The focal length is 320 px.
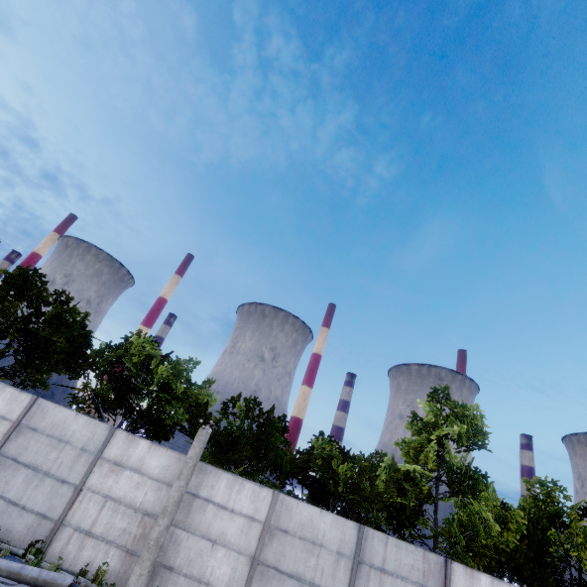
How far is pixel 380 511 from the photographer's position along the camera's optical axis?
503 inches

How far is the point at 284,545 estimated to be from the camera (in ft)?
31.0

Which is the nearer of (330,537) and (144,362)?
(330,537)

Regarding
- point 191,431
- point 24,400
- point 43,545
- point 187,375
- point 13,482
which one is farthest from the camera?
point 187,375

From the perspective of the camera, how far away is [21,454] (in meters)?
9.94

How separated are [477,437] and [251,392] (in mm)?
66134

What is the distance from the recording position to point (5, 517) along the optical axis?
9098 mm

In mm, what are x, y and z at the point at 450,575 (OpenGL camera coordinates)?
(4845, -8798, -9625)

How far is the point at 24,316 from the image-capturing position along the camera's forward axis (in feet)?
62.5

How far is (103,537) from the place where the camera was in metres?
9.11

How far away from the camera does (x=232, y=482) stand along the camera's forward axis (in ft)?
33.3

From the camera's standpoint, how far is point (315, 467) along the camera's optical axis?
13.5 metres

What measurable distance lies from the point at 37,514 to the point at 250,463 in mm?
8385

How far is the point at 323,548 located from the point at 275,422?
6.40 metres

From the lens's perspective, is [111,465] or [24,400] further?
[24,400]

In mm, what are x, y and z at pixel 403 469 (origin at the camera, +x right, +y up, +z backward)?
(4672, -7645, -13440)

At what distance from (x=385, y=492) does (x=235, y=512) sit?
6636 mm

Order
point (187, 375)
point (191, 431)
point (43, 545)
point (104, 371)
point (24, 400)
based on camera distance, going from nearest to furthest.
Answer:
point (43, 545) < point (24, 400) < point (191, 431) < point (104, 371) < point (187, 375)

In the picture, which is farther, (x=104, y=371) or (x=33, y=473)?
(x=104, y=371)

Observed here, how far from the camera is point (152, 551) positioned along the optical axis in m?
8.19

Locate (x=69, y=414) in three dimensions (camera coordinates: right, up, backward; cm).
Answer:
(-770, -425, -1067)

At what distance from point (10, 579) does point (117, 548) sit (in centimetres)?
247

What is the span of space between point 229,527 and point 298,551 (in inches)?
88.2
